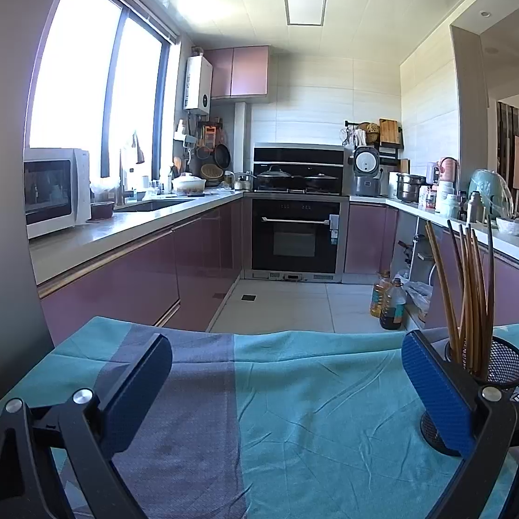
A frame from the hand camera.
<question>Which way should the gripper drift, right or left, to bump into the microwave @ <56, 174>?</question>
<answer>Left.</answer>
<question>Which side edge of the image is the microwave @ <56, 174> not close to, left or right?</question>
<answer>Right.</answer>
